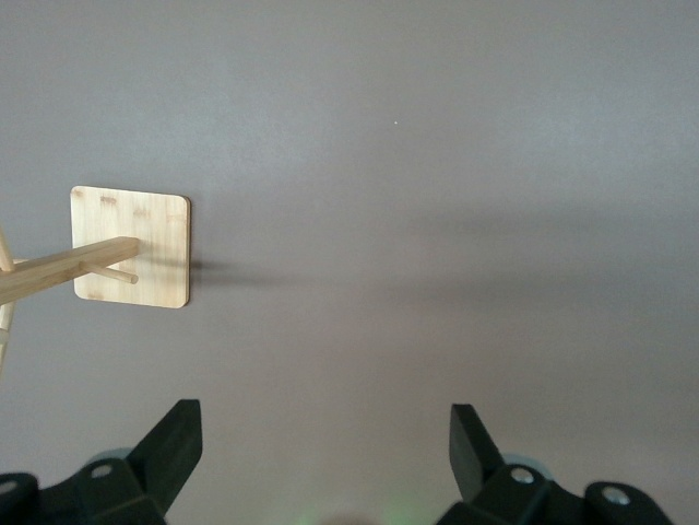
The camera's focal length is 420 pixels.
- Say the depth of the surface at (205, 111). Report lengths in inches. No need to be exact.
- 22 inches from the camera.
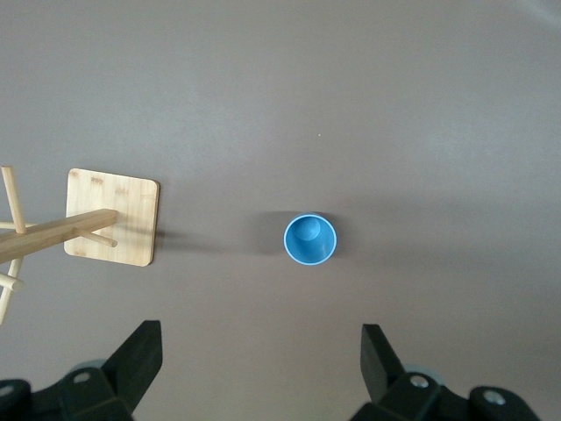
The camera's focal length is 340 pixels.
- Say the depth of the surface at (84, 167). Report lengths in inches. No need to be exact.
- 24 inches from the camera.
